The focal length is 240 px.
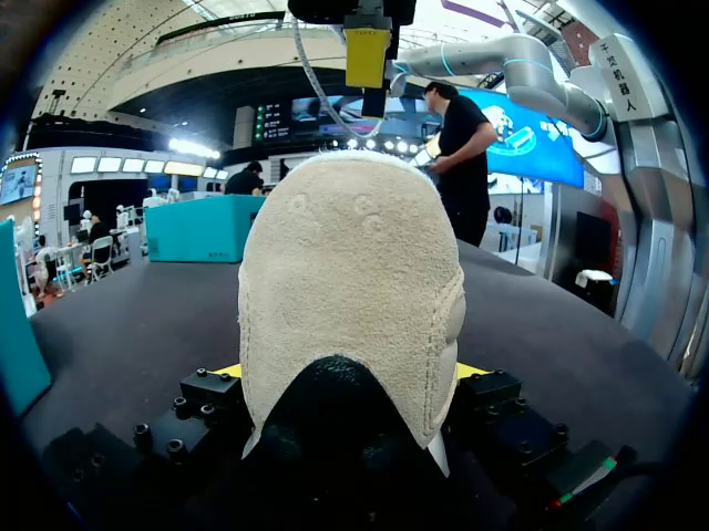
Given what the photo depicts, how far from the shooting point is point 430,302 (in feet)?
0.208

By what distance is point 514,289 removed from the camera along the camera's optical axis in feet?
1.024

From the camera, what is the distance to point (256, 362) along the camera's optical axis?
63 millimetres

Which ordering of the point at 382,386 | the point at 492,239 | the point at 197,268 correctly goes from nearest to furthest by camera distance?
1. the point at 382,386
2. the point at 197,268
3. the point at 492,239

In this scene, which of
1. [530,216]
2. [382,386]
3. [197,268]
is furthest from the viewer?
[530,216]

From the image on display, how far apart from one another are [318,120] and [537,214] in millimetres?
4989

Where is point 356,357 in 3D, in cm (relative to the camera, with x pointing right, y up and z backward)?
(0.1, -2.2, -5.7)

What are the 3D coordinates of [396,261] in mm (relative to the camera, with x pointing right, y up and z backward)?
(12, 3, -64)

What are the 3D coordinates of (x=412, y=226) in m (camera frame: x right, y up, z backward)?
(0.018, 0.013, -0.067)

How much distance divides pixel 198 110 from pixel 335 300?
703.8cm

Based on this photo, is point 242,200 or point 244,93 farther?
point 244,93

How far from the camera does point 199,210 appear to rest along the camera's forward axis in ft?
1.325

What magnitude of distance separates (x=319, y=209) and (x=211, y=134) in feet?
22.761

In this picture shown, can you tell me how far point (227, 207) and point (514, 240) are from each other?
3.071 metres

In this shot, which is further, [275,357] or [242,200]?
[242,200]

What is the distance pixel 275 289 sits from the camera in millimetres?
64

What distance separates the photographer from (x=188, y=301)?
9.75 inches

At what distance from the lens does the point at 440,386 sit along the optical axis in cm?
6.2

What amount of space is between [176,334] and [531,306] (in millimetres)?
417

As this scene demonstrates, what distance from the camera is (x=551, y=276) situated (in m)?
1.301

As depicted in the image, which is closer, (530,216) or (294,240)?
(294,240)

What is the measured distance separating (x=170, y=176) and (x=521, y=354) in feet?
22.184

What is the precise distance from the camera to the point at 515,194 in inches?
117.78
